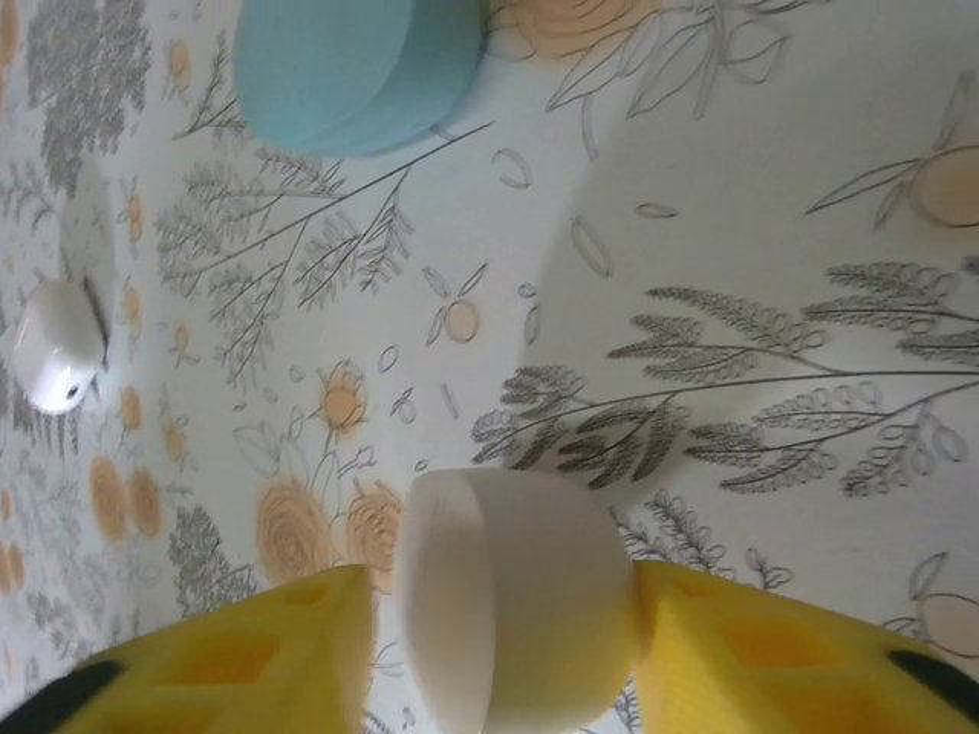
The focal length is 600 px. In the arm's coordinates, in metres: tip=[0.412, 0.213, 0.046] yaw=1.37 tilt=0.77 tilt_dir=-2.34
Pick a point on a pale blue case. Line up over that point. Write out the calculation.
Pale blue case: pixel (352, 69)
Where the gripper would land: (501, 594)
Error right in the image ≈ -0.035 m
Error up in the image ≈ 0.090 m
Image right, in the arm's axes = (cos(yaw), sin(yaw)) = (cos(1.37), sin(1.37)) = (0.199, 0.980)
Image up, in the arm's axes = (-sin(yaw), cos(yaw)) = (-0.980, 0.199)
Move = error right × image right + error up × image up = -0.035 × (0.199, 0.980) + 0.090 × (-0.980, 0.199) = (-0.095, -0.016) m
Goal = tip + move = (0.412, 0.213) + (-0.095, -0.016) = (0.317, 0.197) m
Length of the move = √((-0.095)² + (-0.016)²) = 0.096 m
Already lined up (within 0.02 m)? 0.096 ≥ 0.02, so no
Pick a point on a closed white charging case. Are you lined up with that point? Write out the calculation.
Closed white charging case: pixel (520, 574)
Where the gripper would land: (501, 594)
Error right in the image ≈ 0.007 m
Error up in the image ≈ 0.006 m
Image right, in the arm's axes = (cos(yaw), sin(yaw)) = (cos(1.37), sin(1.37)) = (0.199, 0.980)
Image up, in the arm's axes = (-sin(yaw), cos(yaw)) = (-0.980, 0.199)
Move = error right × image right + error up × image up = 0.007 × (0.199, 0.980) + 0.006 × (-0.980, 0.199) = (-0.004, 0.008) m
Goal = tip + move = (0.412, 0.213) + (-0.004, 0.008) = (0.408, 0.221) m
Length of the move = √((-0.004)² + 0.008²) = 0.009 m
Lined up (within 0.02 m)? 0.009 < 0.02, so yes
